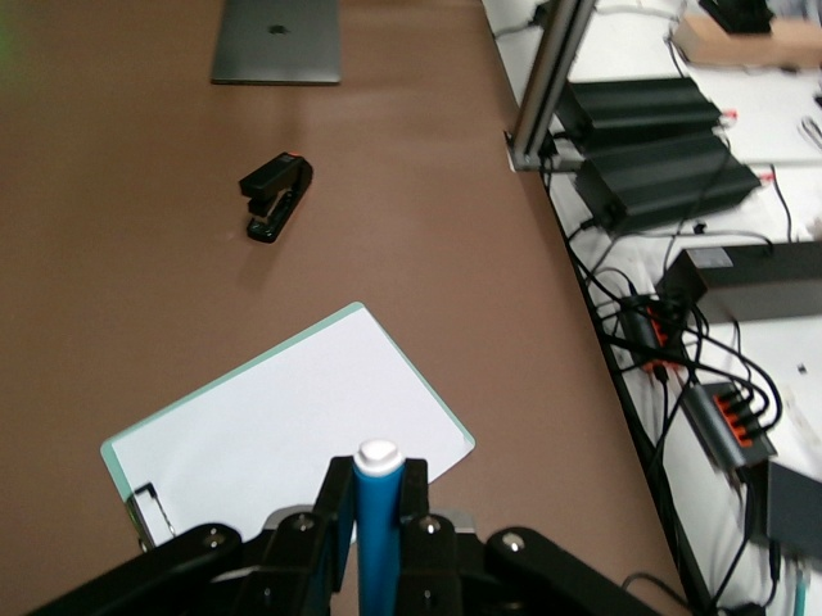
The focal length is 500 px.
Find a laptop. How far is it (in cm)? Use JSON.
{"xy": [275, 41], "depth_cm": 87.5}
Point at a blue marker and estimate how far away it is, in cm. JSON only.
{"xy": [378, 461], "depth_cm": 14.4}
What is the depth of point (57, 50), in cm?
81.8
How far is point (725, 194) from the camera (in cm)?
72.1
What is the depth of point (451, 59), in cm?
91.4
